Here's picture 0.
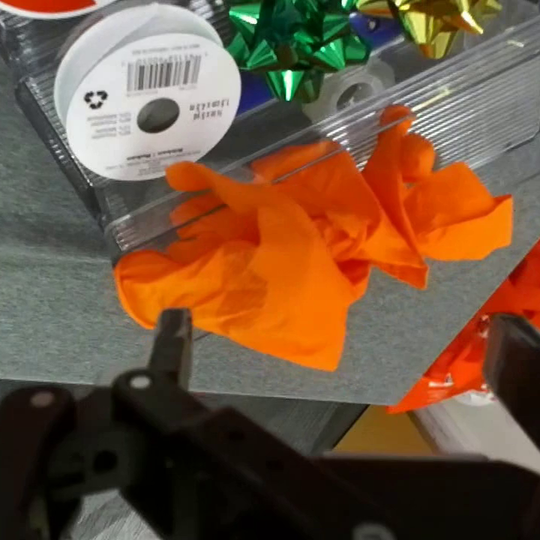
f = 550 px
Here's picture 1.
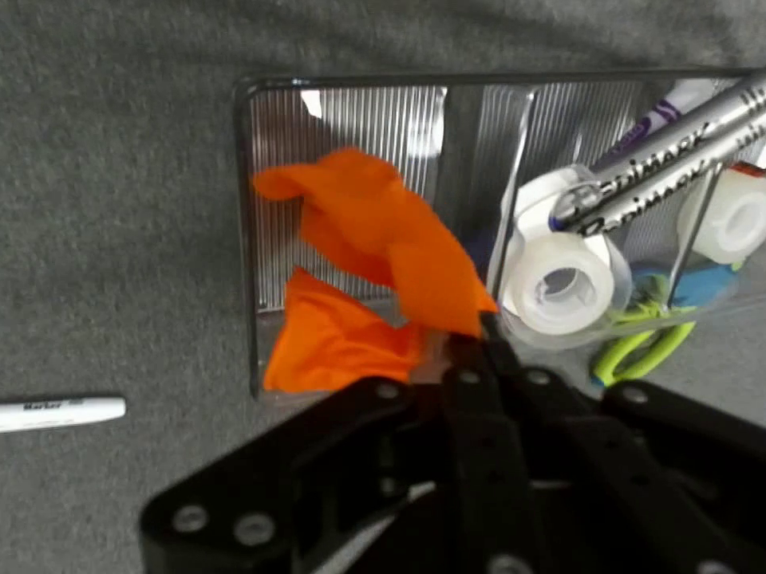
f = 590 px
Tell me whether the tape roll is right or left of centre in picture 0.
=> Left
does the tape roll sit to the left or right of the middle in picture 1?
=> Right
